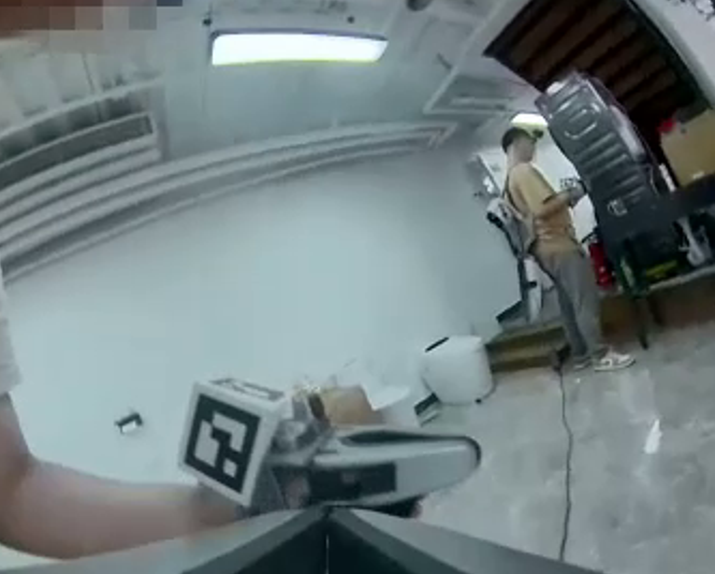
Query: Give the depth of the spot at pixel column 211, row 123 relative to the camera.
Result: 233.8 centimetres
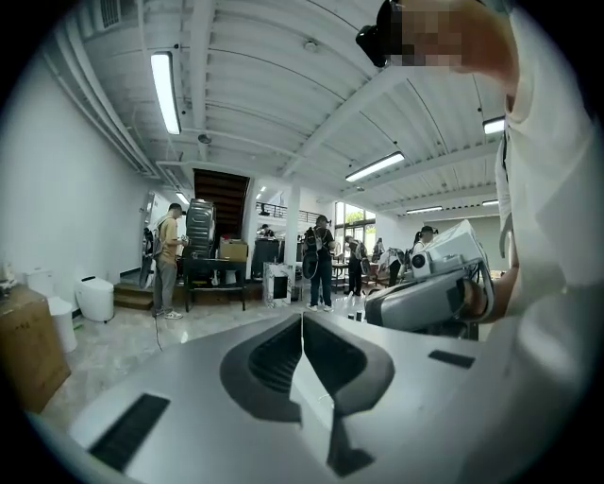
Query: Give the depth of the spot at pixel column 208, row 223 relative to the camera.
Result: 256.8 centimetres
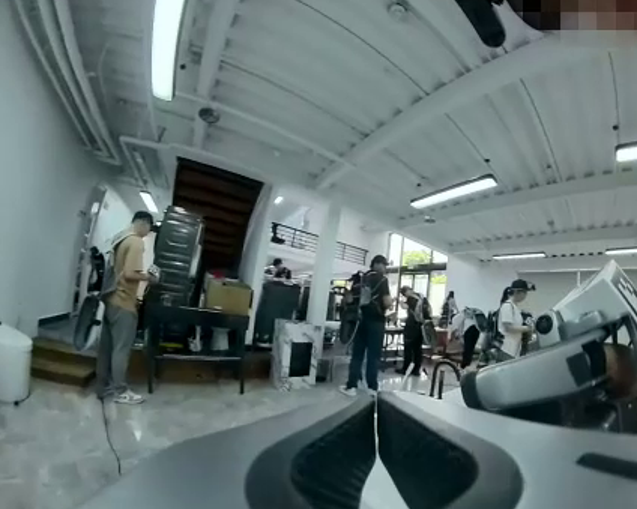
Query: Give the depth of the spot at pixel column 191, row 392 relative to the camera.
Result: 203.4 centimetres
